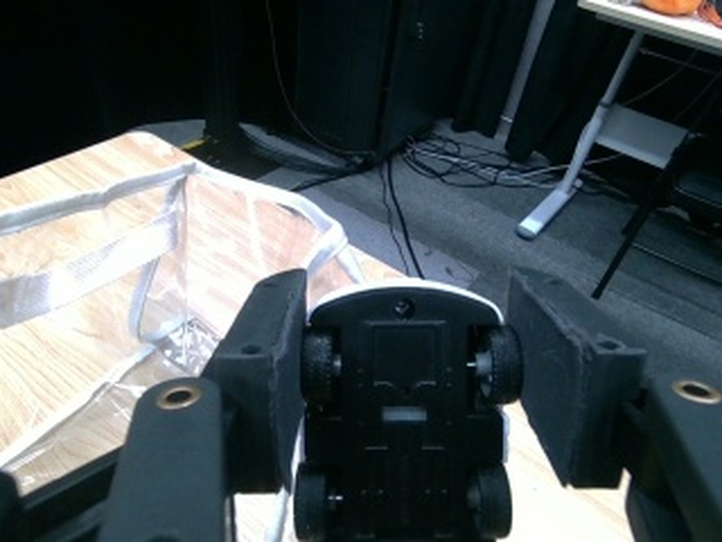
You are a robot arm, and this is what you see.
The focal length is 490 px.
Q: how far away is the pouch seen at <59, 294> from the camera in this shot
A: About 29.8 cm from the camera.
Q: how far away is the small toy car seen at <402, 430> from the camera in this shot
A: About 9.3 cm from the camera.
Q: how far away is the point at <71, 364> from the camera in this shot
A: About 38.5 cm from the camera.
